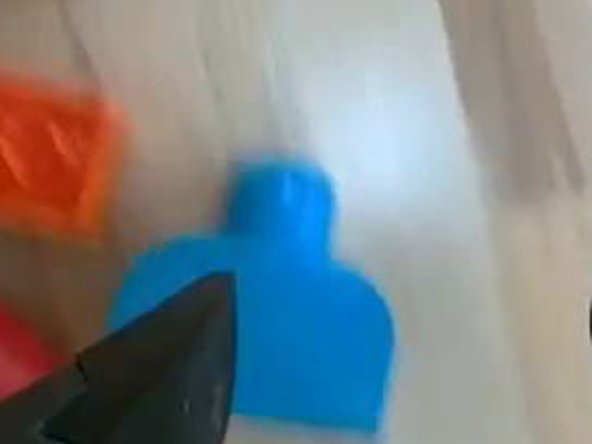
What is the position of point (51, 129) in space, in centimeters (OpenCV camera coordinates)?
(-5.6, -2.1, 16.5)

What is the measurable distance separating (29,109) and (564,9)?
142mm

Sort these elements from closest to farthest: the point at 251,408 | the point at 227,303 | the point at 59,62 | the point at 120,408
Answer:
the point at 120,408 → the point at 227,303 → the point at 251,408 → the point at 59,62

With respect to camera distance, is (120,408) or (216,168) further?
(216,168)

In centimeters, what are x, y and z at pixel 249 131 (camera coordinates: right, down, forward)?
(-1.2, -2.4, 18.8)

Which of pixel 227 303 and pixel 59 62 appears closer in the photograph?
pixel 227 303

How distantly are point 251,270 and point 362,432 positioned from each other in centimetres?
4.2

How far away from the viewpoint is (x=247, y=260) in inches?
6.04

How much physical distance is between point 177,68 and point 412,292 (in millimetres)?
86

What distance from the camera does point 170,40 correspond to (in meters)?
0.186

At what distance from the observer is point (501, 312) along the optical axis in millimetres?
191

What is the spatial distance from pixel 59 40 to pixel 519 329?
0.144 metres

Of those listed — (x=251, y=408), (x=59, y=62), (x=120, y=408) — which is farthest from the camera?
(x=59, y=62)

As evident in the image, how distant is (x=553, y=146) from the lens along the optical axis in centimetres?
19.1

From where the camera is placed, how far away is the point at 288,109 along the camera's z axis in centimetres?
18.8

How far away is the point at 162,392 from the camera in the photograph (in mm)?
77

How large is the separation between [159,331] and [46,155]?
94 millimetres

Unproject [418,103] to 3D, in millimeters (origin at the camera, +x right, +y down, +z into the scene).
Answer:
(34, -32, 189)

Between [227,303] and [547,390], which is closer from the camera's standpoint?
[227,303]

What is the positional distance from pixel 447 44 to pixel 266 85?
0.166 ft

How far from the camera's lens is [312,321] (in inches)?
6.05

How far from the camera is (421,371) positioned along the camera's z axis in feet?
0.627

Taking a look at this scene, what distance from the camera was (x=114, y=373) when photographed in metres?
0.075
